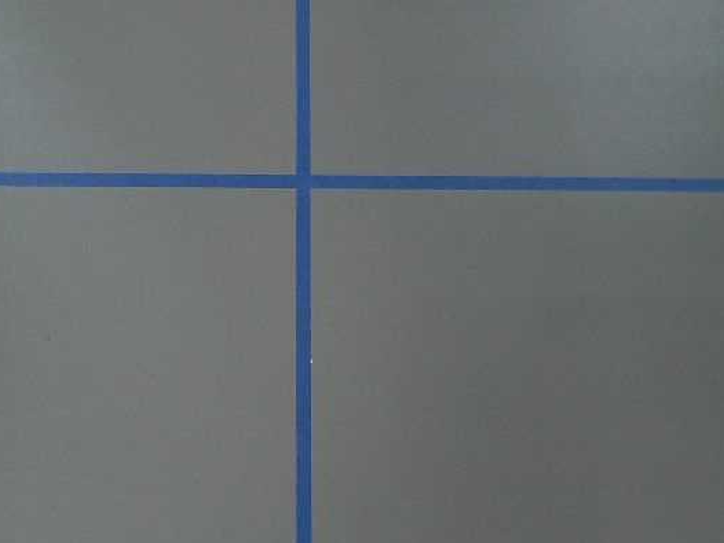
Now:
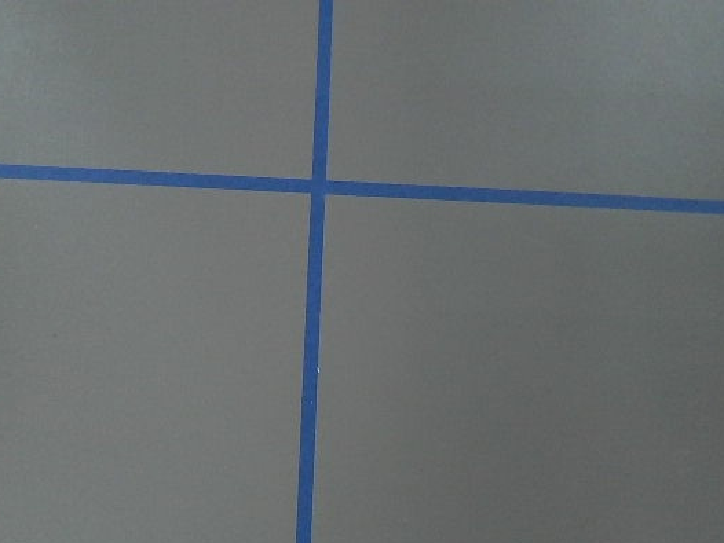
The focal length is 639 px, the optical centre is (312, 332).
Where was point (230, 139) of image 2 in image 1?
[215, 139]
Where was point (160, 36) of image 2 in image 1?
[142, 43]
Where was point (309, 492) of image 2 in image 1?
[307, 483]
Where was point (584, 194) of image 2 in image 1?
[564, 178]
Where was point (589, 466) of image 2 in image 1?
[585, 445]
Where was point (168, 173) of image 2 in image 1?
[155, 175]
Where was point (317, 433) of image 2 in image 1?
[313, 424]
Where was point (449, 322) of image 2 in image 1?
[438, 308]
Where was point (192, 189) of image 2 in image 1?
[179, 188]
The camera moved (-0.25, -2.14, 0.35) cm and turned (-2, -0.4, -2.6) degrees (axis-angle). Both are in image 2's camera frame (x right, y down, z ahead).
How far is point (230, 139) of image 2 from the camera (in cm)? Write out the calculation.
In image 1: (215, 139)
Lens distortion: small
Without the rotation = (215, 139) rotated by (2, 0.4, 2.6) degrees = (228, 110)
Shift in y = 110 - 139 = -29 px
Pixels from centre = 110 - 332 = -222 px
Depth = (focal length × move down - pixels from centre × move ahead) / shift = (639 × (-2.14) - (-222) × 0.35) / (-29) = (-1367.46 - (-77.7)) / (-29) = -1289.76 / (-29) = 44.5 cm
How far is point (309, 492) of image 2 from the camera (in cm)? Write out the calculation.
In image 1: (307, 483)
Lens distortion: small
Without the rotation = (307, 483) rotated by (2, 0.4, 2.6) degrees = (305, 459)
Shift in y = 459 - 492 = -33 px
Pixels from centre = 459 - 332 = 127 px
Depth = (focal length × move down - pixels from centre × move ahead) / shift = (639 × (-2.14) - 127 × 0.35) / (-33) = (-1367.46 - 44.45) / (-33) = -1411.91 / (-33) = 42.8 cm
